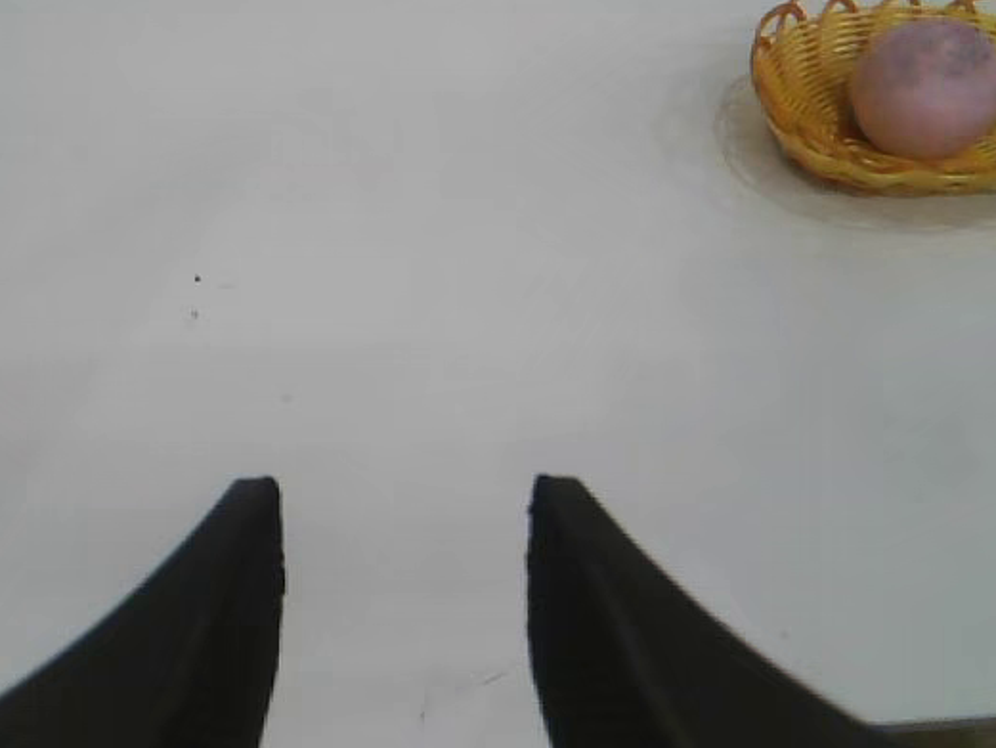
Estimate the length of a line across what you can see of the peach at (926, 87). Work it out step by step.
Actual span ≈ 6.0 cm
Opposite edges: (926, 18), (926, 159)
Span in the image = 159 − 18 = 141 px
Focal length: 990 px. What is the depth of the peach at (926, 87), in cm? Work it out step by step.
Distance from the camera = focal length × actual span / span in the image = 990 × 6.0 / 141 = 42.1 cm
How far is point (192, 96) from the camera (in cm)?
48.0
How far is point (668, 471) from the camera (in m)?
0.36
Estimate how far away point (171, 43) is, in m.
0.50
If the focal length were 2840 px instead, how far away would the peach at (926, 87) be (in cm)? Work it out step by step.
Distance from the camera = focal length × actual span / span in the image = 2840 × 6.0 / 141 = 120.9 cm
